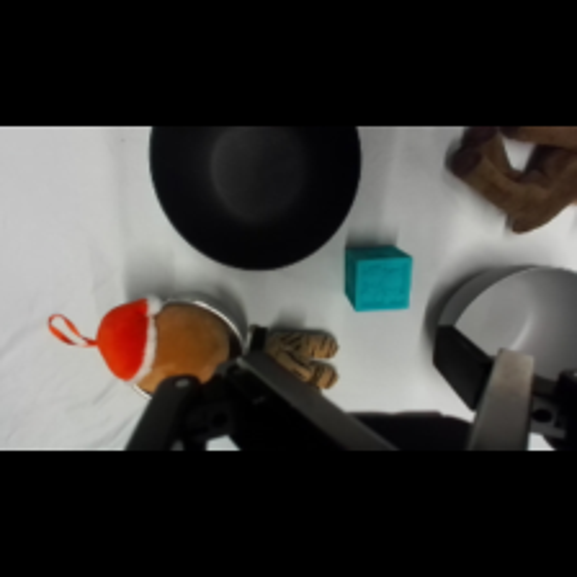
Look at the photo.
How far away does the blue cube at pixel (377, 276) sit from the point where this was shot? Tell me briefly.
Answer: The camera is 31.0 cm from the blue cube at pixel (377, 276).
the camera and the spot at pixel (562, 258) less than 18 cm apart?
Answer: No.
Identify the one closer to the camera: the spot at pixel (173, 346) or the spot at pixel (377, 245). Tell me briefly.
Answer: It looks like the spot at pixel (173, 346) is nearer.
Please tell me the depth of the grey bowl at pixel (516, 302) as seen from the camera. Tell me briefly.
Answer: Close to 37.6 cm.
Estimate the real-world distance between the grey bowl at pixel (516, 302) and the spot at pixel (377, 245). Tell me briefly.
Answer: Close to 18.8 cm.
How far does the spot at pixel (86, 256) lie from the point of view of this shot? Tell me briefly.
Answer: 33.6 cm, roughly.
